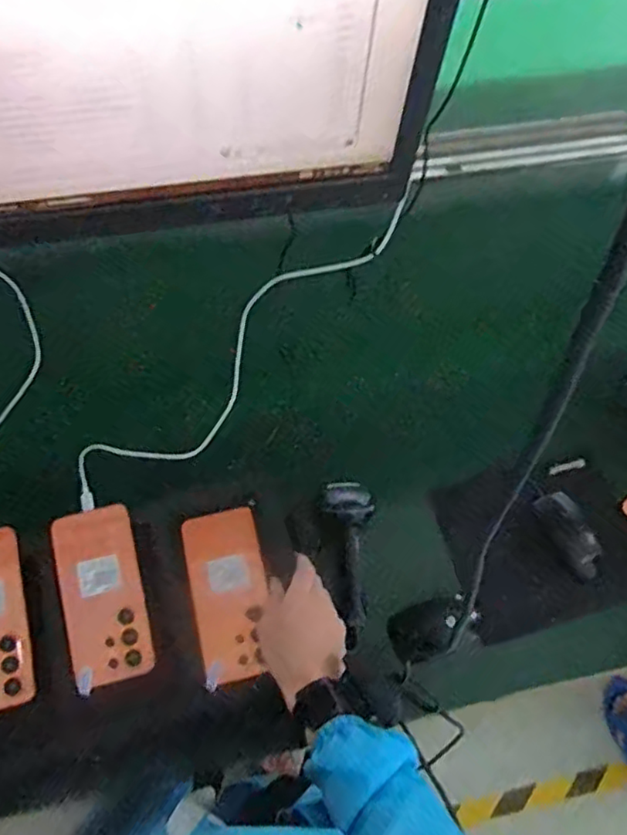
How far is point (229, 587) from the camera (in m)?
0.629
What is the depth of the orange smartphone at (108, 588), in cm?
62.3
